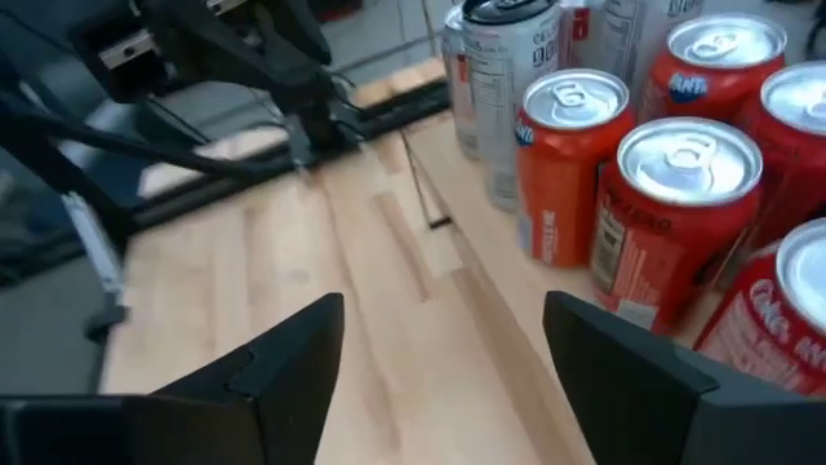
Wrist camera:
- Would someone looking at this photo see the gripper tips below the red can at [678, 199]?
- yes
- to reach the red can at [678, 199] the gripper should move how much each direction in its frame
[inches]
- 3.9 in to the right / 0.4 in up / 2.7 in forward
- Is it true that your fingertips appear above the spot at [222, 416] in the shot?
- yes
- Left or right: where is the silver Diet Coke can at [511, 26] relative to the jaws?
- right
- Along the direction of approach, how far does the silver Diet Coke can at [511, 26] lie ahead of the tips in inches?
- 6.5 in
